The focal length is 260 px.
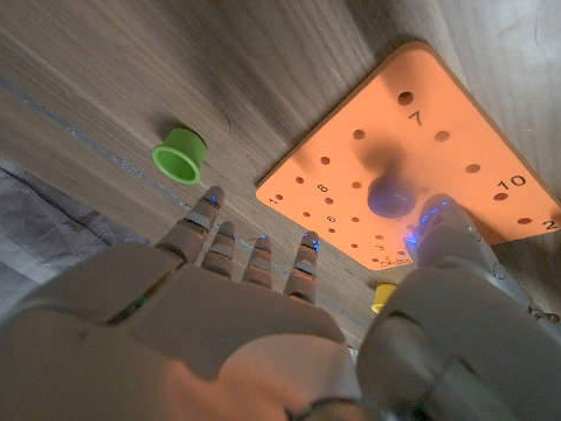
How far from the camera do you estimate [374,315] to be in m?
0.556

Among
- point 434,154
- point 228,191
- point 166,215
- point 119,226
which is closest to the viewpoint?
point 434,154

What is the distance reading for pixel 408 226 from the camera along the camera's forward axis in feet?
0.910

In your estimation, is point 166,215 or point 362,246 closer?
point 362,246

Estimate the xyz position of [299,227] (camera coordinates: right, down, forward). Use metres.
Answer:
(0.026, 0.021, 0.354)

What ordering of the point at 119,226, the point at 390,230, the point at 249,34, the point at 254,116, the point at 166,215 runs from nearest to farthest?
the point at 249,34 → the point at 254,116 → the point at 390,230 → the point at 166,215 → the point at 119,226

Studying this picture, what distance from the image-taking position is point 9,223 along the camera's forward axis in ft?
1.459

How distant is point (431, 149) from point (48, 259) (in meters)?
0.609

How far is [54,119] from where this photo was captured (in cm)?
32.0

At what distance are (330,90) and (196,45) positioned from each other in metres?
0.101

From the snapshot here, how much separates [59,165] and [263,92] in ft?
1.281

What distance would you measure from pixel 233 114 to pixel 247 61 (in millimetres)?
50

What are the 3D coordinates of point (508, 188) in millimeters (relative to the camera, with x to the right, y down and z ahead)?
(179, -15, 207)

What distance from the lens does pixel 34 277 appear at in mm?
449

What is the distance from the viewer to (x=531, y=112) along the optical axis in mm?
167

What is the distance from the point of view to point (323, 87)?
0.627 feet

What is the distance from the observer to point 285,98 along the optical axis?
20.7 centimetres

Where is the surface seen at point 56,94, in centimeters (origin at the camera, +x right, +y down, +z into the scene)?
(-23.7, -11.4, 27.9)

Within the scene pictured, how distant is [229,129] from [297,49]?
0.321 ft

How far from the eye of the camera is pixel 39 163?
0.426 meters

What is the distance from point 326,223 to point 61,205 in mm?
512

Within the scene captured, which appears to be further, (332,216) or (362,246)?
(362,246)

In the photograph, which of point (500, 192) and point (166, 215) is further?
point (166, 215)
